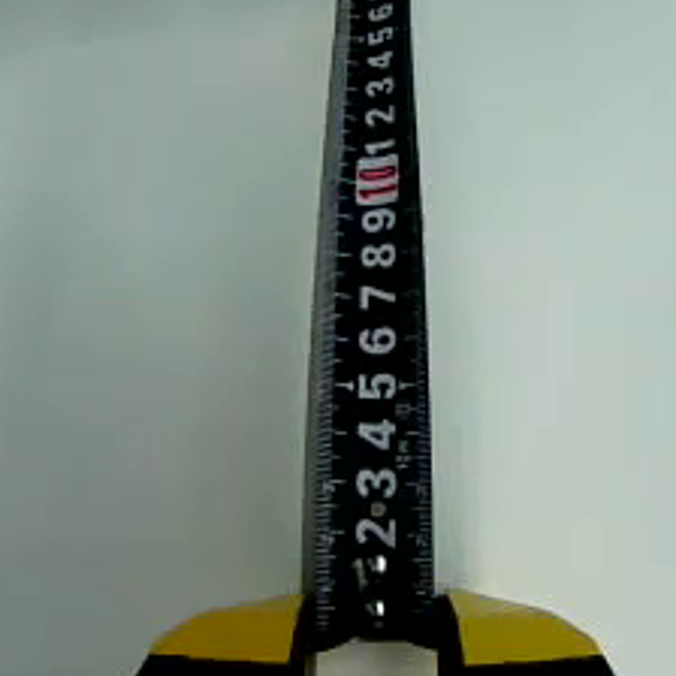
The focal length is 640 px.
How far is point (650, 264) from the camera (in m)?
0.154
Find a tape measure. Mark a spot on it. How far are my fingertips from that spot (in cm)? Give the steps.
Where the fingertips would meet: pixel (379, 589), depth ≈ 12.5 cm
Tape measure: pixel (372, 544), depth ≈ 11.4 cm
Ahead = object depth − fingertip depth = 11.4 − 12.5 = -1.1 cm
Right of the fingertips ≈ -0.2 cm
Down from the fingertips ≈ -1.5 cm
Distance = √(ahead² + right² + down²) = √((-1.1)² + (-0.2)² + (-1.5)²) = 1.9 cm
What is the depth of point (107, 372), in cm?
14.9
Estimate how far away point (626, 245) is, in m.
0.156
